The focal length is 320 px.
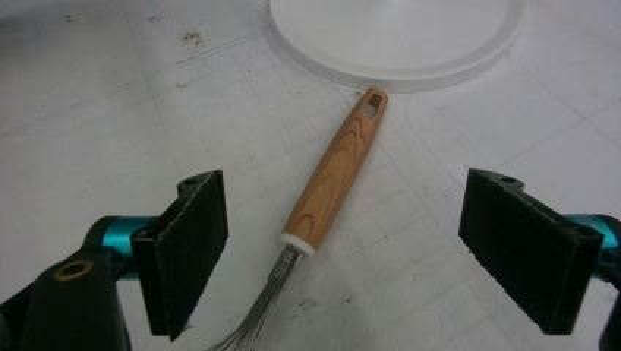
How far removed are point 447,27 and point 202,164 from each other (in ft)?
0.668

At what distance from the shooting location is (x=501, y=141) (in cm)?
19.7

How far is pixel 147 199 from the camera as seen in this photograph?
197 millimetres

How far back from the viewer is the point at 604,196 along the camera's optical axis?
175mm

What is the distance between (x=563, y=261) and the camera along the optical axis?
65 millimetres

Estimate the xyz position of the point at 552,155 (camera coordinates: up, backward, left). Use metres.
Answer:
(0.012, -0.189, -0.146)

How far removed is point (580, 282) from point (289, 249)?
0.114 metres

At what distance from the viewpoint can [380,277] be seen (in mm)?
164

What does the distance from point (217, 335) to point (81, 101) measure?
0.687ft

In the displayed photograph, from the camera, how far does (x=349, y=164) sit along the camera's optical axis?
17.9 centimetres

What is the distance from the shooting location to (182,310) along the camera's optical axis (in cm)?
6.9

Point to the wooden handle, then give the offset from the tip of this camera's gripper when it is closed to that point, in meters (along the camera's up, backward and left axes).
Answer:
(336, 170), offset (0.009, -0.064, -0.005)

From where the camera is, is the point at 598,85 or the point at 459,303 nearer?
the point at 459,303

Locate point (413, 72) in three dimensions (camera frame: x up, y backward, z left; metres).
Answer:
(0.070, -0.217, -0.071)

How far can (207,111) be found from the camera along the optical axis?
0.229m

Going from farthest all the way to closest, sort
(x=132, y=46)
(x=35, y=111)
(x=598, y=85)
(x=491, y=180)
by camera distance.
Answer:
1. (x=132, y=46)
2. (x=35, y=111)
3. (x=598, y=85)
4. (x=491, y=180)

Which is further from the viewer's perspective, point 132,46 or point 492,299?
point 132,46

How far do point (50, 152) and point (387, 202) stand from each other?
9.17 inches
